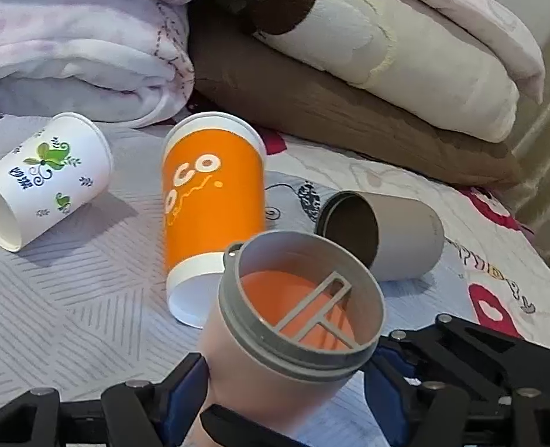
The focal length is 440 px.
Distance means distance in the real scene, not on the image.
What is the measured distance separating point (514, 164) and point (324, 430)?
73.2cm

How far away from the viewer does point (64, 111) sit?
389 mm

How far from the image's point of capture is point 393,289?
0.388 meters

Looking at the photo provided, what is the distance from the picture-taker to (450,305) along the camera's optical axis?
1.378 feet

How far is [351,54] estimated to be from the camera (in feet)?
1.798

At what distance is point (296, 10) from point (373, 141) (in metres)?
0.241

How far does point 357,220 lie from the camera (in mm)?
355

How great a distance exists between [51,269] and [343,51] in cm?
45.5

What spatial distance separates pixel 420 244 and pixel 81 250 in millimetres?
268

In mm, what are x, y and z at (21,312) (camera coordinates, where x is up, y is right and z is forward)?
(-47, -144, 213)

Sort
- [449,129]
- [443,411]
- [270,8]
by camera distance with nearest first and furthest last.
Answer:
[443,411], [270,8], [449,129]

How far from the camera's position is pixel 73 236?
0.905 feet

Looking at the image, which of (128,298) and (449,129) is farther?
(449,129)

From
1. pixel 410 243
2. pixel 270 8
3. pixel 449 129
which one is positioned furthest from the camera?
pixel 449 129

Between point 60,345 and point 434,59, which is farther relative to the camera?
point 434,59

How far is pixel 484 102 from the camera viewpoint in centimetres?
64.7

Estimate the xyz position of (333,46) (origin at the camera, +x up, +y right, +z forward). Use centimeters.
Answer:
(23.2, 7.5, 53.5)

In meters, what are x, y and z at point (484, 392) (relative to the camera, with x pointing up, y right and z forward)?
(-0.063, 0.079, 0.142)

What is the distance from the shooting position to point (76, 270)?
255 mm

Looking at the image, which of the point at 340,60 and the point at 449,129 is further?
the point at 449,129

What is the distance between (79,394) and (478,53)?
2.330 feet

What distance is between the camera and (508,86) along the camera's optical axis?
26.00 inches

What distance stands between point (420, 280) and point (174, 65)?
0.332 metres
